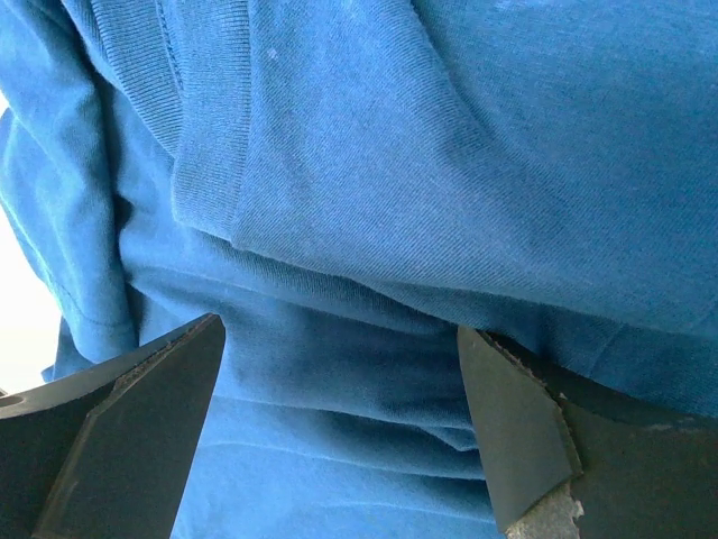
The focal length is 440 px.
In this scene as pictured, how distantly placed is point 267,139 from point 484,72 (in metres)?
0.07

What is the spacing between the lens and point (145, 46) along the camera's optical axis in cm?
13.8

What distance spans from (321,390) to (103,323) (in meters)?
0.13

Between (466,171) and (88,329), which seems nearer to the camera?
(466,171)

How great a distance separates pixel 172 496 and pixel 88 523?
33 millimetres

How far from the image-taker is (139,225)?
19.6 cm

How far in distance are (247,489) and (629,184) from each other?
23.7 cm

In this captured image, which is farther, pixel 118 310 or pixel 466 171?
pixel 118 310

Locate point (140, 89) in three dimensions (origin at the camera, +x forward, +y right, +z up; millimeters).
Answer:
(143, -72, 62)

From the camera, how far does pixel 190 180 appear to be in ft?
0.48

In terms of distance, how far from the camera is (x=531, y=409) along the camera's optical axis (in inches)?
3.48

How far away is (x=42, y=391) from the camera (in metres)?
0.08

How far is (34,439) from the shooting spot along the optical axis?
2.46 inches

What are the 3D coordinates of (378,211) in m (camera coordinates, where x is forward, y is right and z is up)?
(0.124, 0.005, 0.018)

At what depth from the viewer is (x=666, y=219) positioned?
10.4 cm

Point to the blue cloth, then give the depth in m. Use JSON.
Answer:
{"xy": [370, 225], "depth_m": 0.126}

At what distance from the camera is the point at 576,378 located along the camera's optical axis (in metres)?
0.09

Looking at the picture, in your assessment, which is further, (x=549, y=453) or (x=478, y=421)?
(x=478, y=421)
